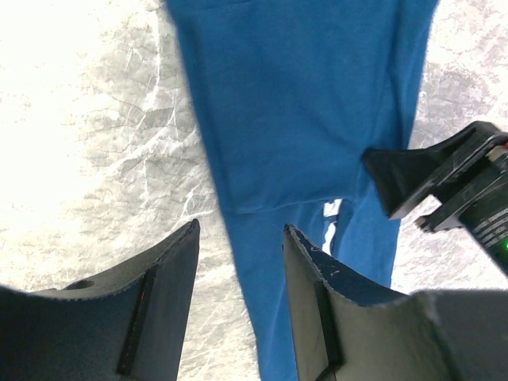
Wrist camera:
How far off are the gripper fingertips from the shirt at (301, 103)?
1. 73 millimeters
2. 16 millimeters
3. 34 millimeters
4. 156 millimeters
4.
